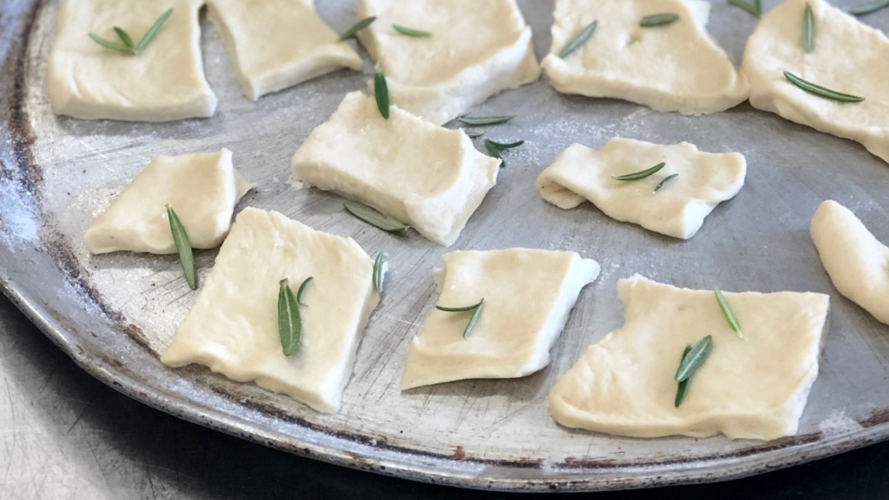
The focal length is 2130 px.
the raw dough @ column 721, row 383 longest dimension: 80 millimeters
